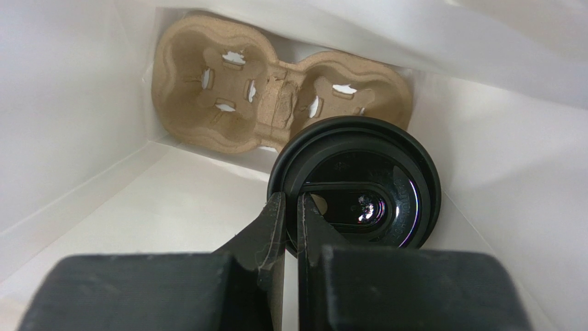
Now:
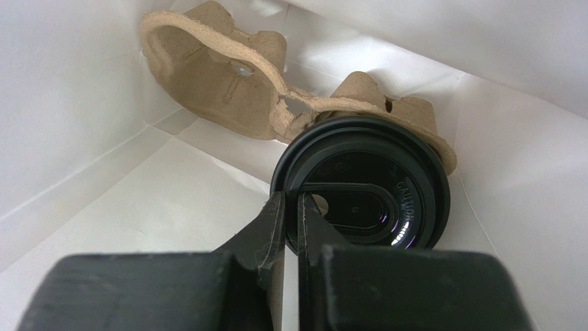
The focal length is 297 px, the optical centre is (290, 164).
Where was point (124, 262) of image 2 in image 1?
on the gripper
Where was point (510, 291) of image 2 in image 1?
on the gripper
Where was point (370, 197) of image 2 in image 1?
moved
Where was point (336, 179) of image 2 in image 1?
moved
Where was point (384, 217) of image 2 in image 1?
moved
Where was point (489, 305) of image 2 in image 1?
on the gripper
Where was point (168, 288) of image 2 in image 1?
on the gripper
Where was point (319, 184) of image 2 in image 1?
moved
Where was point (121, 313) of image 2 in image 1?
on the gripper
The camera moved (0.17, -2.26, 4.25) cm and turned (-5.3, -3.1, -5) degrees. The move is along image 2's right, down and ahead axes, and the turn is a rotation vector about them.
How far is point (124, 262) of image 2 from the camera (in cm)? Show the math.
In image 1: it moves with the camera, so can't triangulate
Estimated depth ~ 3.3 cm
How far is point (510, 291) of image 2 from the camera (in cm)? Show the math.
In image 1: it moves with the camera, so can't triangulate
Estimated depth ~ 3.1 cm
